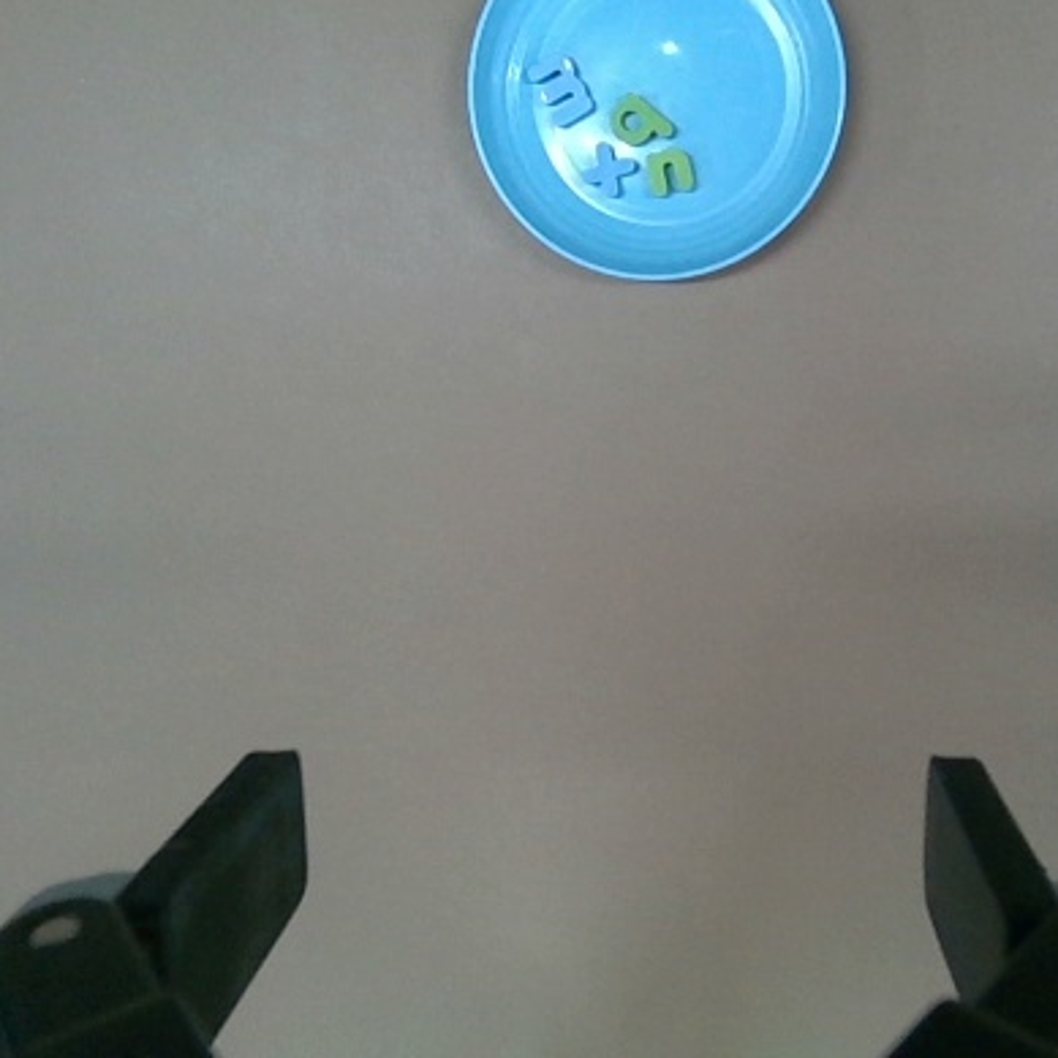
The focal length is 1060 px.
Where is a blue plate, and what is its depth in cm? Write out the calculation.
Position in the image: (738, 9)
Edge pixels: (469, 87), (847, 87)
Size in the image = 847 - 469 = 378 px
Real size ≈ 20.1 cm
Depth = focal length · real size / size in the image = 1060 · 20.1 / 378 = 56.4 cm
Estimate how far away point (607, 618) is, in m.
0.618
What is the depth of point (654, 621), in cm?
61.6
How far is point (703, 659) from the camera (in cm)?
61.7
